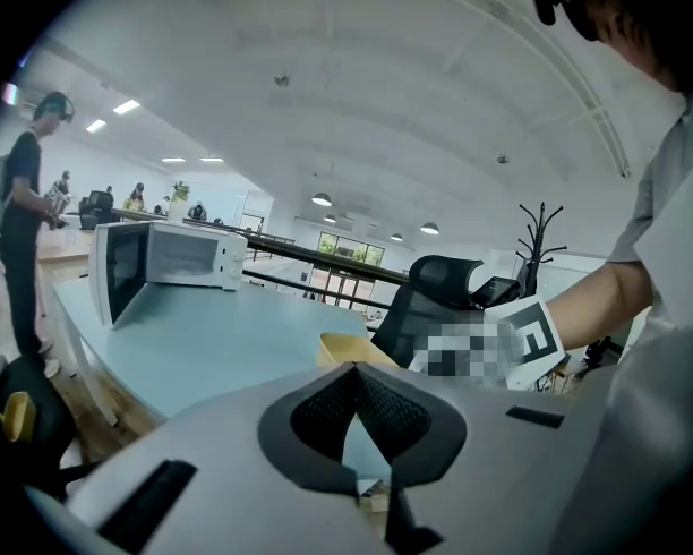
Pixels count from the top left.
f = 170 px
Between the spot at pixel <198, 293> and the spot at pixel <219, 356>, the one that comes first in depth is the spot at pixel <219, 356>.
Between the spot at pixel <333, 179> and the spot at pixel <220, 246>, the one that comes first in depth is the spot at pixel <220, 246>.
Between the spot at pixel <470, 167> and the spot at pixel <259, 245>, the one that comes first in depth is the spot at pixel <259, 245>.
